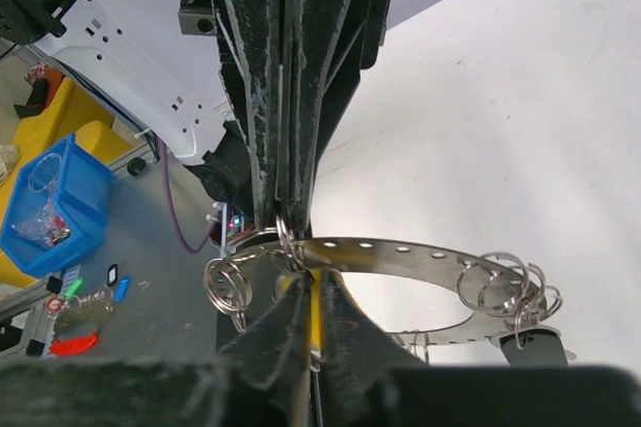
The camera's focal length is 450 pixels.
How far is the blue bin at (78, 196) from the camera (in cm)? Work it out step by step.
True size: about 24.8 cm
Edge pixels: (9, 258), (103, 164)
Apparent size = sqrt((103 - 9)^2 + (258 - 164)^2) = 133 px
Distance = focal length * true size / apparent size = 450 * 24.8 / 133 = 83.9 cm
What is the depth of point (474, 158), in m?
0.520
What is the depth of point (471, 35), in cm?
62.8
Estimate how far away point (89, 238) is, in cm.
80.9
